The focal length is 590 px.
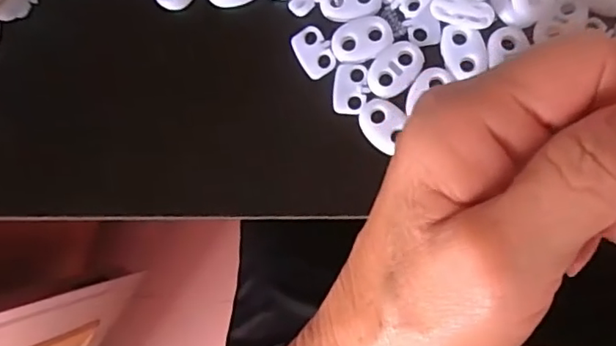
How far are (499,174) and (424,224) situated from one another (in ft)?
0.07

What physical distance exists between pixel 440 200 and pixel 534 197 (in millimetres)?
21

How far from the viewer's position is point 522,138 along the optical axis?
0.445 ft

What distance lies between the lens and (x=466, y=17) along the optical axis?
8.06 inches

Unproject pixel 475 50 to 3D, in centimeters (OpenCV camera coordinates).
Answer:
(6.0, -4.4, 20.5)

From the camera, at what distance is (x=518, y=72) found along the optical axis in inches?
5.40

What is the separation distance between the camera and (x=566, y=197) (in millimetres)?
121

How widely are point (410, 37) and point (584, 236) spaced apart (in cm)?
11.1

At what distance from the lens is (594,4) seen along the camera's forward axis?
196 mm

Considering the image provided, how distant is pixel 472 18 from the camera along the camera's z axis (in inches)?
8.04

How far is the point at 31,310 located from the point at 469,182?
68.9cm

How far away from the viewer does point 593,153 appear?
12.2 centimetres

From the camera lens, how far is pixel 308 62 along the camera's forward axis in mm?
218

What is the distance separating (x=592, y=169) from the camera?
12.0 cm

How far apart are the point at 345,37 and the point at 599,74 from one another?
0.10 meters

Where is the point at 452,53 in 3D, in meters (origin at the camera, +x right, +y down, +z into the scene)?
(0.052, -0.043, 0.206)

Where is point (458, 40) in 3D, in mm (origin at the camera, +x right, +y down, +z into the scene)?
(55, -48, 209)

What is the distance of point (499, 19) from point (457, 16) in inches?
0.62
